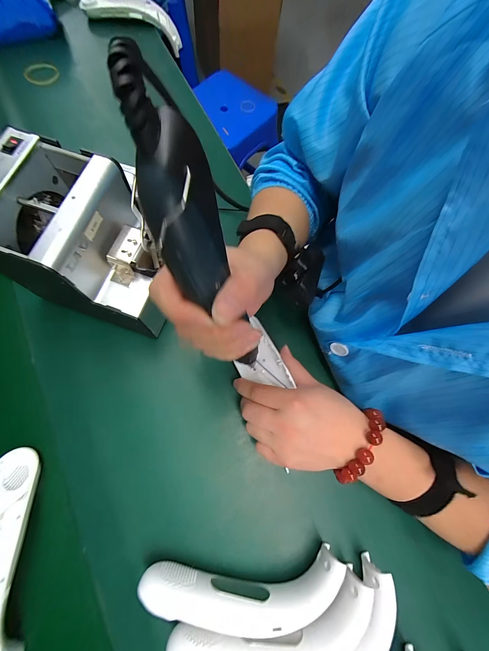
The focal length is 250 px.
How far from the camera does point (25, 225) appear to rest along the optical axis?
268mm

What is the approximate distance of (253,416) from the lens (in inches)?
10.04

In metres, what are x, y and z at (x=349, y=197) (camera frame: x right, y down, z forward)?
(0.095, -0.115, 0.251)

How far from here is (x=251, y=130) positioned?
1007 mm

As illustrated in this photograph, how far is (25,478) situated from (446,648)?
19.77 inches

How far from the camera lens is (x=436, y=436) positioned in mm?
220

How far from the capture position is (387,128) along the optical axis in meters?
0.203

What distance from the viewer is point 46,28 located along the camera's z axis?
0.495 m

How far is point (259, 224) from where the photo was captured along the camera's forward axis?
272 mm

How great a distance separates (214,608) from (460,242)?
0.354m

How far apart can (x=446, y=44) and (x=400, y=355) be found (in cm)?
19.2

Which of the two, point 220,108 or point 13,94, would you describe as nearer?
point 13,94

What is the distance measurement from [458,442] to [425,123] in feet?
0.768

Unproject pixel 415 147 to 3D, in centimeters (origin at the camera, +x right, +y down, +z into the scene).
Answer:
(11.9, -12.4, 20.0)

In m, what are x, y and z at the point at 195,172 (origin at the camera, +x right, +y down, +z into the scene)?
(-0.025, -0.073, 0.127)

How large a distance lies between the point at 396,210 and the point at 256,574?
0.376 m

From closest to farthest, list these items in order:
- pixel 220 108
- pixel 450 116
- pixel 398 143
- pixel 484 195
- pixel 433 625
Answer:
pixel 484 195 → pixel 450 116 → pixel 398 143 → pixel 433 625 → pixel 220 108

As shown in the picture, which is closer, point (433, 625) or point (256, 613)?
point (256, 613)

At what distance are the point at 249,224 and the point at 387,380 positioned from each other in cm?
21.4

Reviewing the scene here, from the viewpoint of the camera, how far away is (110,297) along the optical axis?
276mm

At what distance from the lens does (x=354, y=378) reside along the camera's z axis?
0.934 ft

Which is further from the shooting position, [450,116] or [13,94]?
[13,94]

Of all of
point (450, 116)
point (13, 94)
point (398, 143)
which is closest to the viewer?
point (450, 116)
